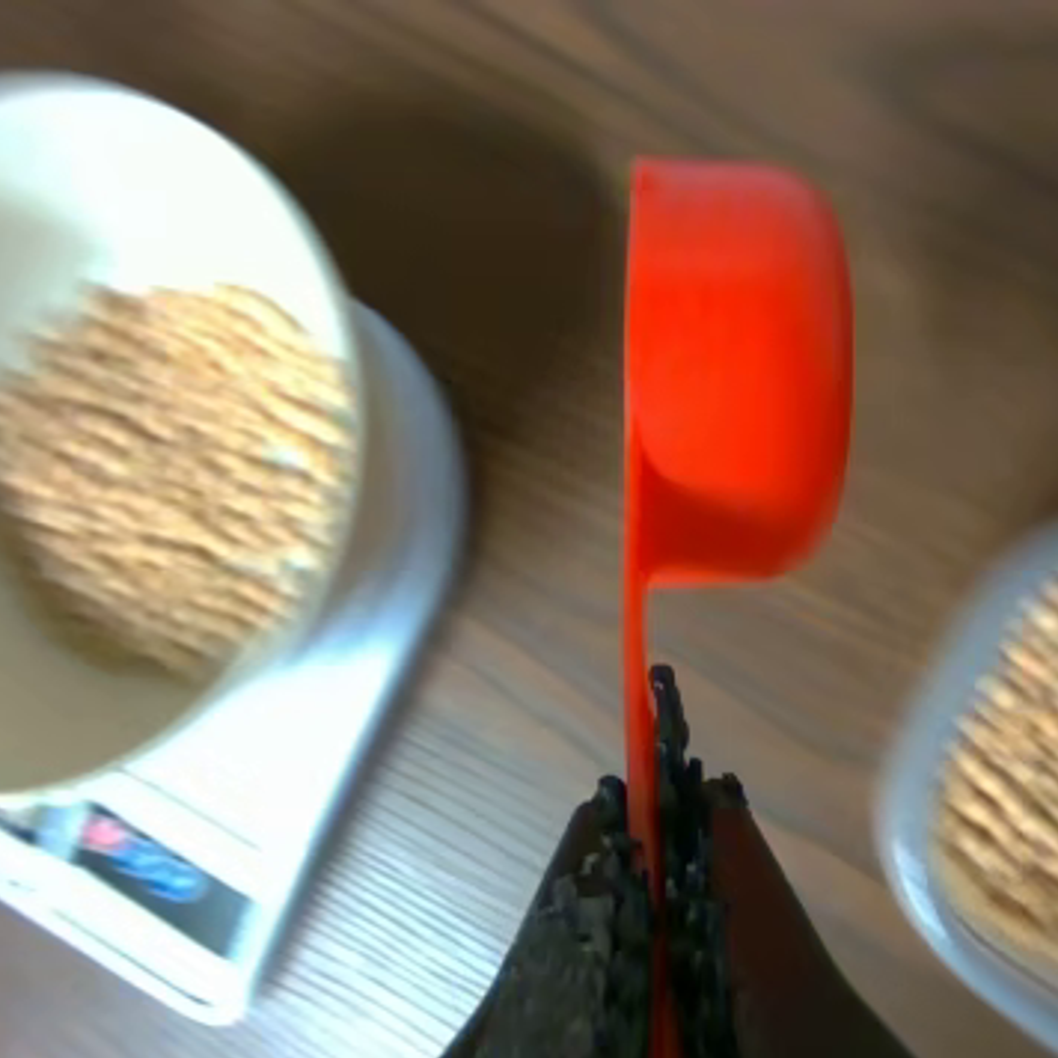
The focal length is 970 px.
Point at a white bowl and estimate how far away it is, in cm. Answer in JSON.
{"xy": [25, 188], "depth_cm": 24.7}
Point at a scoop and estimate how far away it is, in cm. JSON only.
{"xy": [738, 372], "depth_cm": 10.8}
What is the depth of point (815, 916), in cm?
28.0
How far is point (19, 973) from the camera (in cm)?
31.8
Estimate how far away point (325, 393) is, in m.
0.271
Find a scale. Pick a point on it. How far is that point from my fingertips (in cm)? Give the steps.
Where the fingertips would meet: pixel (630, 884), depth ≈ 9.5 cm
Scale: pixel (150, 863), depth ≈ 29.6 cm
Forward = object depth - fingertip depth = 29.6 - 9.5 = 20.1 cm
Right of the fingertips ≈ -14.9 cm
Down from the fingertips ≈ 6.8 cm
Distance = sqrt(forward^2 + right^2 + down^2) = sqrt(20.1^2 + (-14.9)^2 + 6.8^2) = 25.9 cm
